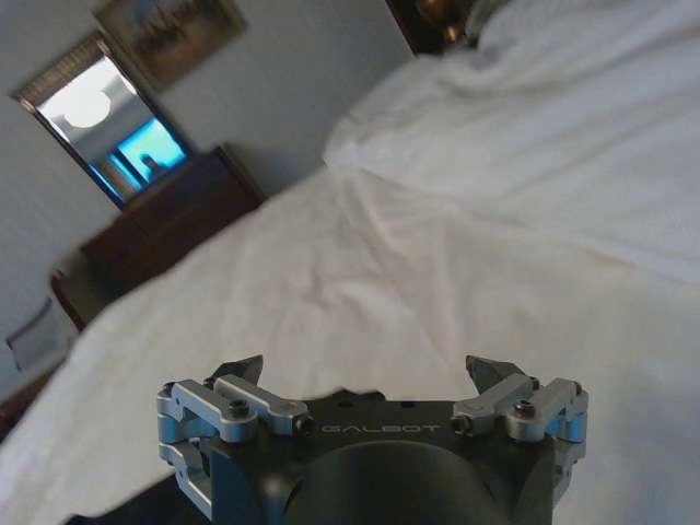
When pixel column 284, row 211 and pixel column 376, row 164 are compared by camera distance, the farther is pixel column 284, row 211.
Seen from the camera, pixel column 85, row 148 lies at a depth of 118.7 inches.
Of pixel column 462, row 161 and pixel column 671, row 74, the one with the larger depth is pixel column 462, row 161.
Out of pixel column 660, row 411 and pixel column 683, row 107, closest to the camera is pixel column 660, row 411.
Between pixel column 462, row 161 and pixel column 660, row 411, the distance is 13.7 inches.
Between pixel column 376, row 164 and pixel column 671, row 74, the distance is 21.6 inches.
